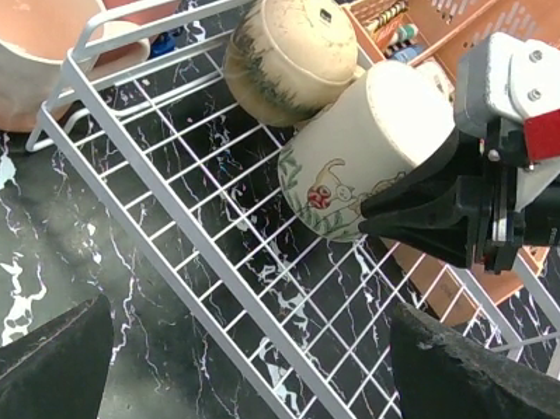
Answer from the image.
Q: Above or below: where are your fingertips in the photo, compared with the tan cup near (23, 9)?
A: Below.
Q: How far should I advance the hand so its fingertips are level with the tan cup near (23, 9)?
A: ~26.4 centimeters.
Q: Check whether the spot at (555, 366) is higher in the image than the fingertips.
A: No.
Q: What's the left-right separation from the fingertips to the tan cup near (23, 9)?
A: Left: 15.2 centimeters.
